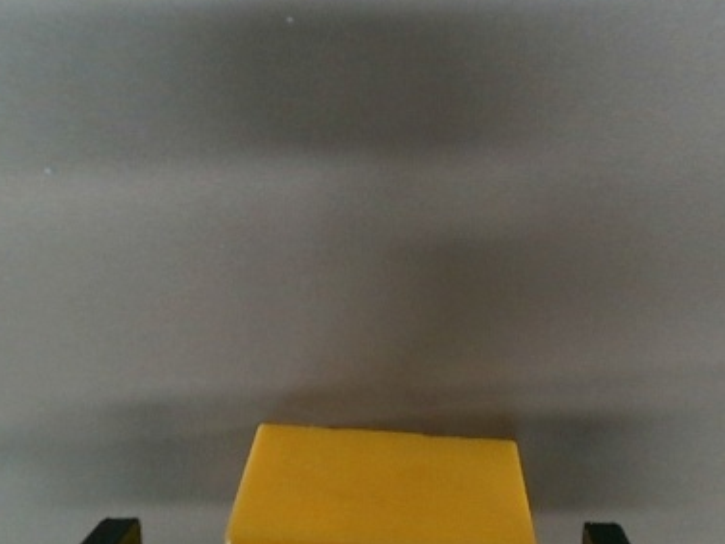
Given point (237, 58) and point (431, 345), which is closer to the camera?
point (237, 58)

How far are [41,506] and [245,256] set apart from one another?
0.089 metres

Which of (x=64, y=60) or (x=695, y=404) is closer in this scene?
(x=64, y=60)

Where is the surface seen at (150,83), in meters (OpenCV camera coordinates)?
(-0.041, -0.037, 0.149)

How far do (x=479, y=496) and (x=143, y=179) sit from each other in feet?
0.323

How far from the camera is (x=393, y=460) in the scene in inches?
6.71

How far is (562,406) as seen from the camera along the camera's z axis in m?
0.175

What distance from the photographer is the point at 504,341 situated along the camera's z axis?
168mm

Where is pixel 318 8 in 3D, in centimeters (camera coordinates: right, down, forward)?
(-0.8, -5.0, 14.1)

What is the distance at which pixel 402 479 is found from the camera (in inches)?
6.50

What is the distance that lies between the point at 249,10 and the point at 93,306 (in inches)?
2.92

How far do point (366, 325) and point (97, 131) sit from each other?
0.069 metres

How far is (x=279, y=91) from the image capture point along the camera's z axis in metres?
0.148

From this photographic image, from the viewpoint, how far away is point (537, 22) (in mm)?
140

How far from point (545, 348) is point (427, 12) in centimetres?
7.8

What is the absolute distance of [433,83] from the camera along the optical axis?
145mm

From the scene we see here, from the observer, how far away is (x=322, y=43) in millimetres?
144

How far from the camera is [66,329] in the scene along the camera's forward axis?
172mm

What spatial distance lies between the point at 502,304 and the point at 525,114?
0.140 feet

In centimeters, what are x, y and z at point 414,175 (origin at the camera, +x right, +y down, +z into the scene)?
(1.1, -2.0, 15.3)
